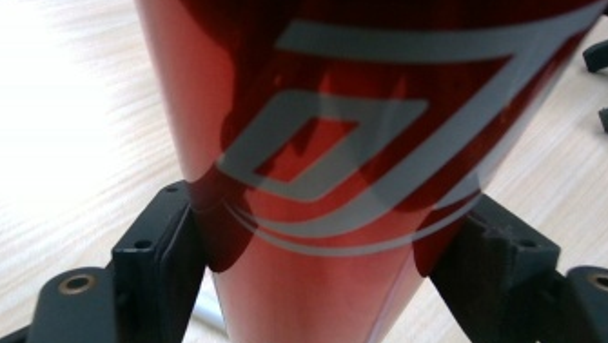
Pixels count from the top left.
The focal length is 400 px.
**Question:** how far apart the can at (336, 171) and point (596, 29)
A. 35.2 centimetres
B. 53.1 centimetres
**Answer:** B

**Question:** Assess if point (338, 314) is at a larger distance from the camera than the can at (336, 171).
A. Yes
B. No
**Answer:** A

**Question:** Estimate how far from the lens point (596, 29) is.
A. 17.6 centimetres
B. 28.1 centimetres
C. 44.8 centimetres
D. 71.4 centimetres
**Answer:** C

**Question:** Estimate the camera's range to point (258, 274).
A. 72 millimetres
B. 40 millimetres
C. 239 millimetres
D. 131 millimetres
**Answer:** A

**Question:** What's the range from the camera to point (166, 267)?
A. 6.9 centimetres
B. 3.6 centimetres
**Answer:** A

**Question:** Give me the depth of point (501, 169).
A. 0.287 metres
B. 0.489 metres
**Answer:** A

